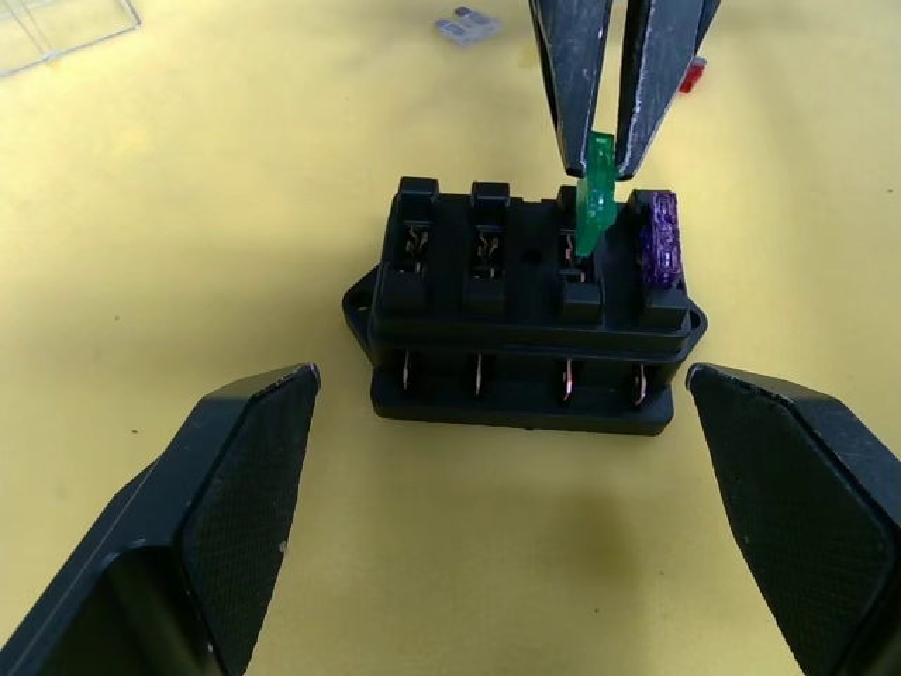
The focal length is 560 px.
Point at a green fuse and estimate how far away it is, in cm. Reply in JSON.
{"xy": [596, 196], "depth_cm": 9.5}
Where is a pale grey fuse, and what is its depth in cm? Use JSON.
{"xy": [465, 24], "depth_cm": 18.8}
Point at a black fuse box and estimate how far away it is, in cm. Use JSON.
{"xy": [528, 304], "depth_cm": 10.5}
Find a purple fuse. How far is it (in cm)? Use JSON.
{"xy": [658, 240], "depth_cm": 10.2}
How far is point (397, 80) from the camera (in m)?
0.174
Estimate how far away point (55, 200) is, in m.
0.153
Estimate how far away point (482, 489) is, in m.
0.112
